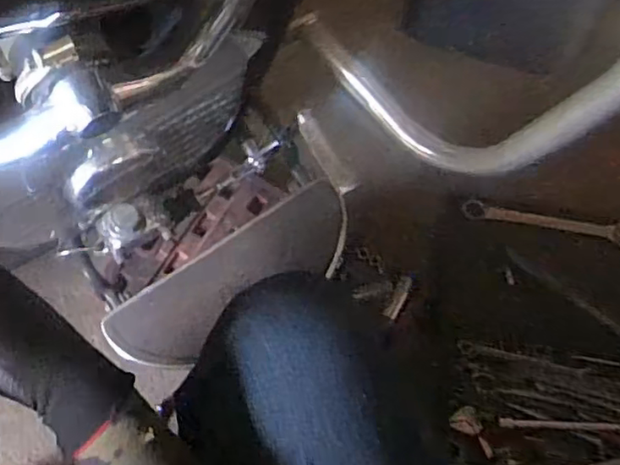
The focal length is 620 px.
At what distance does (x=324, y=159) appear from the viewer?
63.0cm

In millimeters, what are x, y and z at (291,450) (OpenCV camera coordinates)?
(-15, 147, 424)

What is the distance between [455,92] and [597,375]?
1.329 feet

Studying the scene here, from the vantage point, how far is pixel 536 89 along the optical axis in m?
0.77

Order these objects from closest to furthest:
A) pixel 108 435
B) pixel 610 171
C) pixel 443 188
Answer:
1. pixel 108 435
2. pixel 443 188
3. pixel 610 171

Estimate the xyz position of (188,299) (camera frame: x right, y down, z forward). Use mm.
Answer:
(-137, 75, 674)

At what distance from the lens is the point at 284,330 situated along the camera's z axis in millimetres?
437

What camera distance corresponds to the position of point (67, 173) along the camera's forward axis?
1.582 feet

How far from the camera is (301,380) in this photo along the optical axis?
42.6cm

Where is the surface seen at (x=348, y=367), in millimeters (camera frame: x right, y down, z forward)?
(24, 94, 446)

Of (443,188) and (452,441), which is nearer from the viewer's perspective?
(452,441)

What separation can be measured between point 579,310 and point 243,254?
0.49m

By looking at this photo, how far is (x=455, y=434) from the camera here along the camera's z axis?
2.764 ft

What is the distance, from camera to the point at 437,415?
0.85 meters

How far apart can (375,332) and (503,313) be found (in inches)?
7.11

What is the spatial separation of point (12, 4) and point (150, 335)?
46.5 centimetres

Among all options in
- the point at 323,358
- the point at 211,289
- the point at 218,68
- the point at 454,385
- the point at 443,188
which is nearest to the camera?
the point at 323,358

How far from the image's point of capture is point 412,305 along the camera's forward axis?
2.863ft

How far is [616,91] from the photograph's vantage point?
0.49 meters

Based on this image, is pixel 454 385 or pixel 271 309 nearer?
pixel 271 309

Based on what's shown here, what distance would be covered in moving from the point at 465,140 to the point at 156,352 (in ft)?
1.65

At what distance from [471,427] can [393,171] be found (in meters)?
0.37

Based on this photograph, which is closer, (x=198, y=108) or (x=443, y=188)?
(x=198, y=108)
